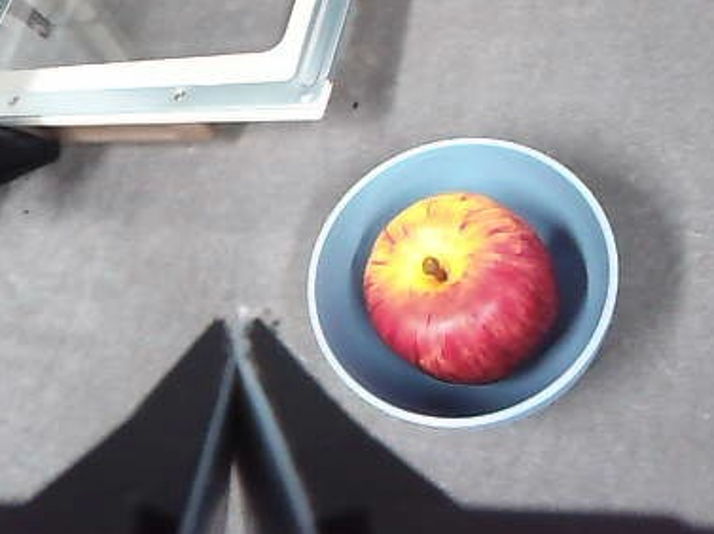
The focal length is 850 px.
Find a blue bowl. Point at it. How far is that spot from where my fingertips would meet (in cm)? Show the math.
Where the fingertips would meet: pixel (240, 339), depth ≈ 13.4 cm
Blue bowl: pixel (464, 167), depth ≈ 37.0 cm
Ahead = object depth − fingertip depth = 37.0 − 13.4 = 23.6 cm
Right of the fingertips ≈ 9.7 cm
Down from the fingertips ≈ -2.9 cm
Distance = √(ahead² + right² + down²) = √(23.6² + 9.7² + (-2.9)²) = 25.7 cm
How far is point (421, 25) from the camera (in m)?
0.47
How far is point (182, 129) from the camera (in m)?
0.51
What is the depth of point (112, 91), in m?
0.49
